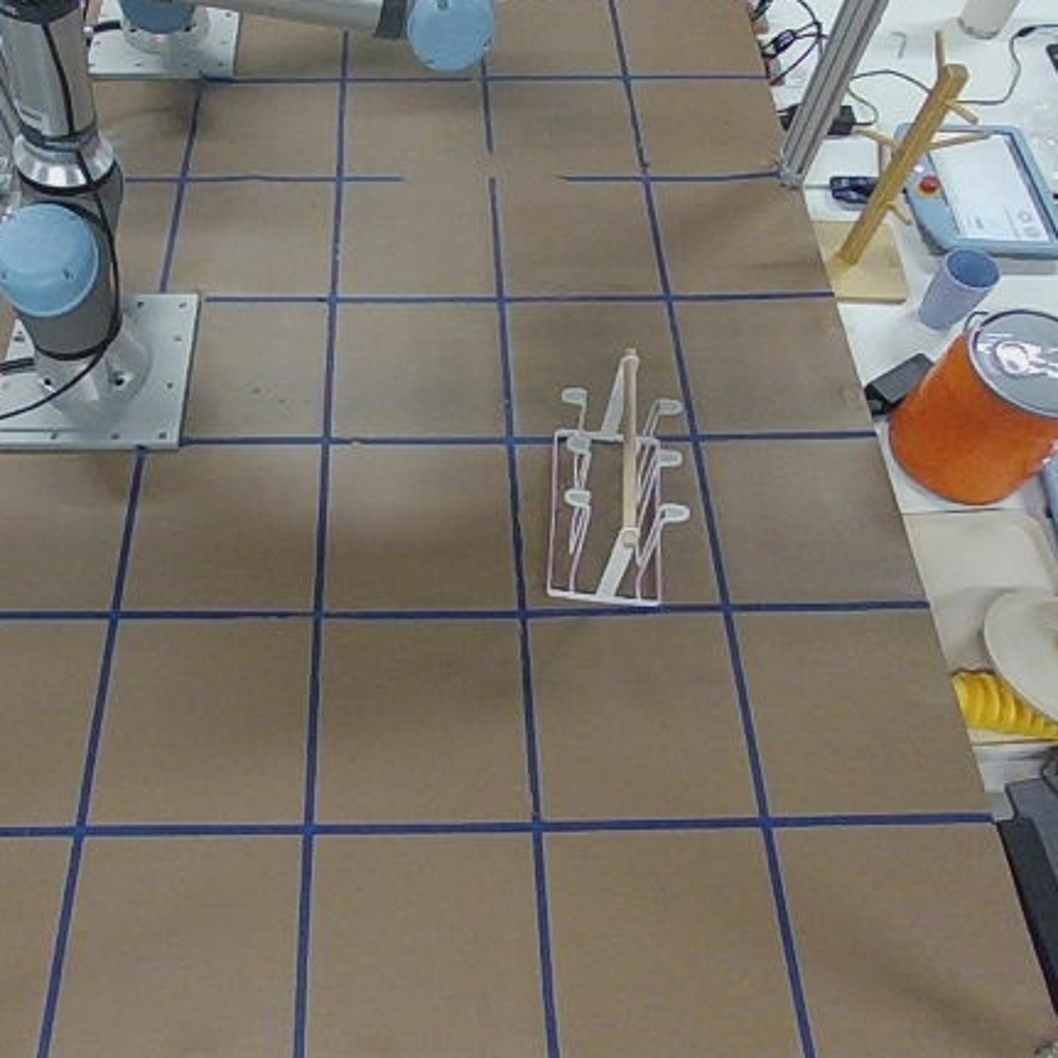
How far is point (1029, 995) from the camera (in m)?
0.863
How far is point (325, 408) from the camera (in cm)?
120.7
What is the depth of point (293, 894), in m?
0.914
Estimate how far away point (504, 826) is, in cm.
94.7
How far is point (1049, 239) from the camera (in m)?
1.393
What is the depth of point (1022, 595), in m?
1.126
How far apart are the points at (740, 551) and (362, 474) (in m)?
0.474
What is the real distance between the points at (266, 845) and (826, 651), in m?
0.655
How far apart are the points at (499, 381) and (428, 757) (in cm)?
50.7
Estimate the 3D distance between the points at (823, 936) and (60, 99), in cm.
116.9
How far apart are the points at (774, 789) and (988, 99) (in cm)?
137.7
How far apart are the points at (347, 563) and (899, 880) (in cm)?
67.1
